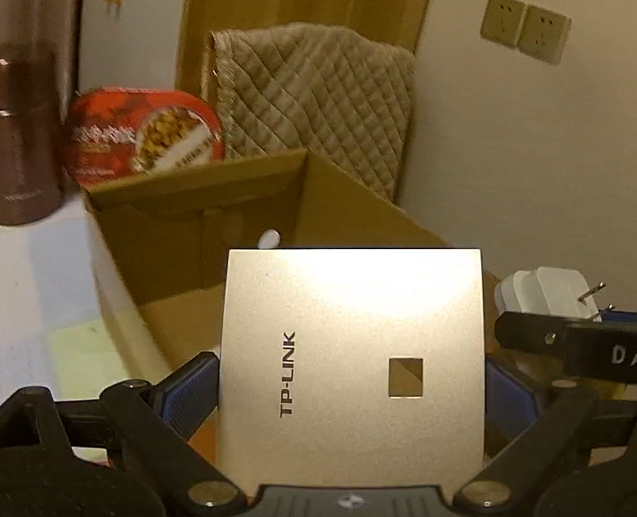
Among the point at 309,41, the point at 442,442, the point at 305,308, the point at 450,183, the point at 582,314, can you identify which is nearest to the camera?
the point at 442,442

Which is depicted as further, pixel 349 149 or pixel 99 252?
pixel 349 149

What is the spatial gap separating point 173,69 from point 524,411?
0.673 meters

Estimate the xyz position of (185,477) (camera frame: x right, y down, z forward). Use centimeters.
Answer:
(-2.1, 3.4, 6.6)

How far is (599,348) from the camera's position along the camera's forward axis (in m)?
0.149

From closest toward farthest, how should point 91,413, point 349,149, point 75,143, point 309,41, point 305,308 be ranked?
point 91,413 < point 305,308 < point 75,143 < point 309,41 < point 349,149

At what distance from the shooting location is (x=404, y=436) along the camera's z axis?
126 millimetres

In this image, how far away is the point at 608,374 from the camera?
0.470 ft

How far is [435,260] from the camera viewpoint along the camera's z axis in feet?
0.478

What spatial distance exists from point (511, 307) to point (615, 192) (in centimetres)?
59.4

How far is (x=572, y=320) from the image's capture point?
176 millimetres

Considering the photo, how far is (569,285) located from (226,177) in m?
0.275

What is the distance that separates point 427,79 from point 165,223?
0.710 metres

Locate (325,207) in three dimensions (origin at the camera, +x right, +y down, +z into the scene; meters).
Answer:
(0.006, -0.047, 0.431)

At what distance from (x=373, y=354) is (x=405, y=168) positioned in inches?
35.53

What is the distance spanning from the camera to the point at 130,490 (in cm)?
5.9

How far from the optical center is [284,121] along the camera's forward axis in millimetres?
701

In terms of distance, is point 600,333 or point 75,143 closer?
point 600,333

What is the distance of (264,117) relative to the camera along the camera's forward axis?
679 millimetres

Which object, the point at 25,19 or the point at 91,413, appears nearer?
the point at 91,413

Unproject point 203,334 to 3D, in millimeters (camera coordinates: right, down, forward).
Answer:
(-100, 66, 394)

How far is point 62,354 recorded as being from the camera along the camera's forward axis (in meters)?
0.342

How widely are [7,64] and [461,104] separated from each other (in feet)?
2.520
